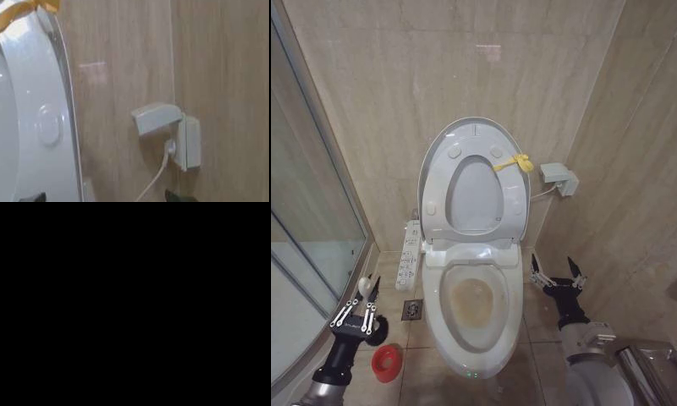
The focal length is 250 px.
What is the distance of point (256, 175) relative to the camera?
45.7cm

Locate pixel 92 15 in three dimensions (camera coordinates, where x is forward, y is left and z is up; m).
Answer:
(0.697, 0.118, 0.178)

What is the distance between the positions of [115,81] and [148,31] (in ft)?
0.46

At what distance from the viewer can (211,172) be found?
601mm

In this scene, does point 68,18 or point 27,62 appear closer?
point 27,62

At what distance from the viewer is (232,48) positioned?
1.681 ft

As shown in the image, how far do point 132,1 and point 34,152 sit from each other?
0.48m

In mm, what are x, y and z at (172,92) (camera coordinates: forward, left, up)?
(716, -101, 15)

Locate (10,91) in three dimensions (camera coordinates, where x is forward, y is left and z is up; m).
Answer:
(0.416, 0.219, 0.013)

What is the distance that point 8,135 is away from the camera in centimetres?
40.3

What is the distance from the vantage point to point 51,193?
32.3cm

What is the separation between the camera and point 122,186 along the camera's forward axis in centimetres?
68.2

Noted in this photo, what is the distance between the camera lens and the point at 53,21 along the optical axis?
403mm

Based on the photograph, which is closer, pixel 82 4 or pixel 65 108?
pixel 65 108

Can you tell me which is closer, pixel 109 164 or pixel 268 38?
pixel 268 38

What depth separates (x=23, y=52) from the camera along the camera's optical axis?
0.38m

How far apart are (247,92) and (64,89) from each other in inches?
12.62

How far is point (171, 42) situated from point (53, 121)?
0.46m

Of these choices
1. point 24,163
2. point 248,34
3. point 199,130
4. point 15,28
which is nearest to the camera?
point 24,163

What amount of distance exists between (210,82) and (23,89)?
1.350ft

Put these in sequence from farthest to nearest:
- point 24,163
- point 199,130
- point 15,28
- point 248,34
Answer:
point 199,130
point 248,34
point 15,28
point 24,163

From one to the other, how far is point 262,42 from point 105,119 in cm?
39.1

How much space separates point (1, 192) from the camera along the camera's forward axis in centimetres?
38.7
